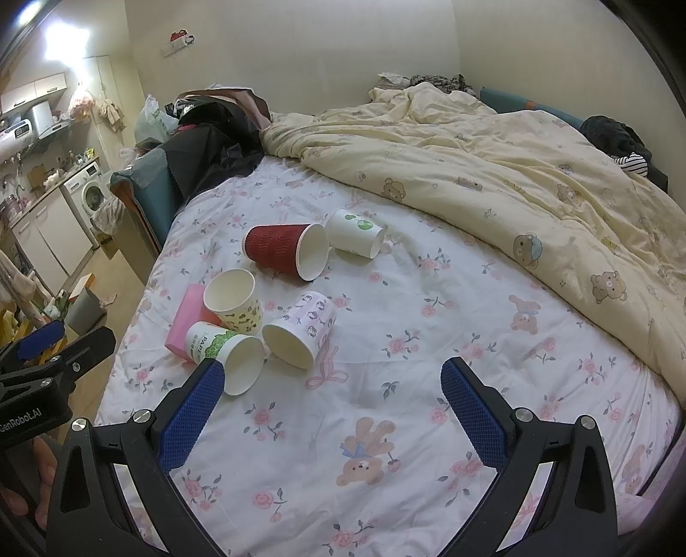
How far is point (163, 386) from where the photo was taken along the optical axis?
0.285m

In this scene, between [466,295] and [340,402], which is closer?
[340,402]

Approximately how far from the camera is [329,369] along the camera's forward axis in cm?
29.2

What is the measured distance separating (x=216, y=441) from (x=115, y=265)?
2.020m

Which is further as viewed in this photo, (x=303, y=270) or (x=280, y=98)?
(x=280, y=98)

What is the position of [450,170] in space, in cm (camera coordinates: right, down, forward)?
(24.0, -23.1, 46.0)

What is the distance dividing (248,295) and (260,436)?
0.162 m

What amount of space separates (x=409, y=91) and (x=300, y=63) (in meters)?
0.658

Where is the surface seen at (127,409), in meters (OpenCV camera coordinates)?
(-0.274, 0.168, 0.245)

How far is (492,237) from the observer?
361 millimetres

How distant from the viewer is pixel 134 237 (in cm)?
73.5

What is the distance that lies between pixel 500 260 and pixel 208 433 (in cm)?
47.2

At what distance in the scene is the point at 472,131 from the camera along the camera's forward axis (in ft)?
2.197

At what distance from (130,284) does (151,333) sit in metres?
1.356

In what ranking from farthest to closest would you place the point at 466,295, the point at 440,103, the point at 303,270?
the point at 440,103 → the point at 303,270 → the point at 466,295

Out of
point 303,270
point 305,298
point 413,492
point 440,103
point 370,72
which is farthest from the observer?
point 370,72

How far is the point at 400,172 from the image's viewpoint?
485 millimetres

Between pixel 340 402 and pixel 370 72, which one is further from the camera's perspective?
pixel 370 72

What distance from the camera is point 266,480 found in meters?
0.203

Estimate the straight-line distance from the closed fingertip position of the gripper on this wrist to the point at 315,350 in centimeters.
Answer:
15.1

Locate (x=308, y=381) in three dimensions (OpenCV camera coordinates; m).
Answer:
(-0.028, 0.110, 0.286)

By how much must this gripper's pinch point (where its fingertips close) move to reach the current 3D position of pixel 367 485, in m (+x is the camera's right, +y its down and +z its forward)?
(0.031, 0.146, 0.058)

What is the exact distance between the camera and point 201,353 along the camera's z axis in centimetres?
26.1

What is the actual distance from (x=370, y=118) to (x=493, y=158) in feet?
2.237

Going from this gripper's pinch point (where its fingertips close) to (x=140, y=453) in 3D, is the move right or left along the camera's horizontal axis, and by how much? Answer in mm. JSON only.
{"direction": "left", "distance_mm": 56}

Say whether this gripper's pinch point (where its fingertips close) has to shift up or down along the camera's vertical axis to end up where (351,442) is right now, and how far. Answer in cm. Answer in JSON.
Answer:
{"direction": "down", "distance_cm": 11.9}

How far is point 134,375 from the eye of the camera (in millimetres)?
289
